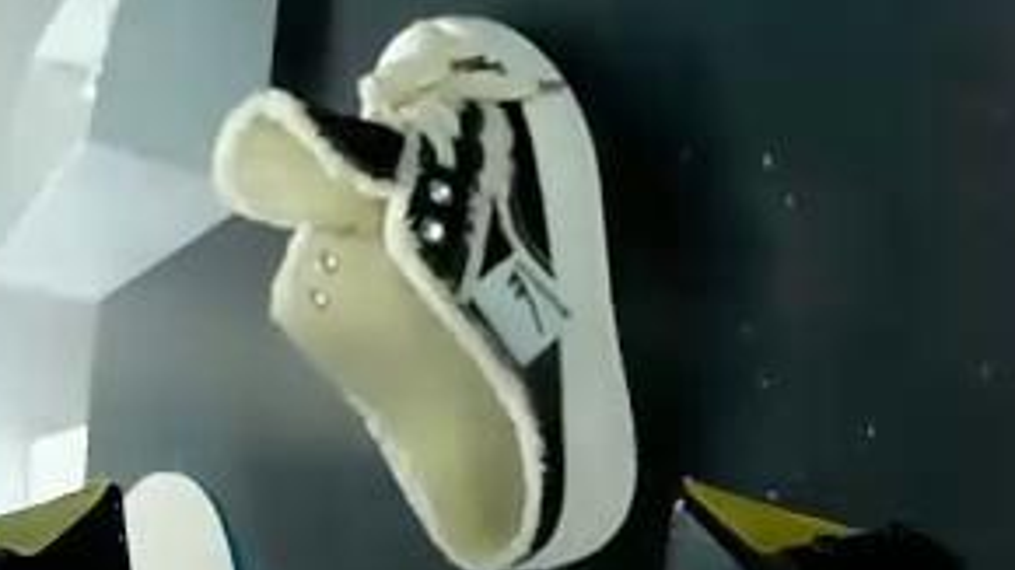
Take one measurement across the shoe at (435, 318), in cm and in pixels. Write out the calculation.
True span ≈ 12.6 cm
Endpoints: (316, 369), (606, 247)
Span in the image = √((606 − 316)² + (369 − 247)²) = 315 px
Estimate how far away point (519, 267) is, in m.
0.271
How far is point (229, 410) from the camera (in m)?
0.511
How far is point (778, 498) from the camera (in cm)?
21.7
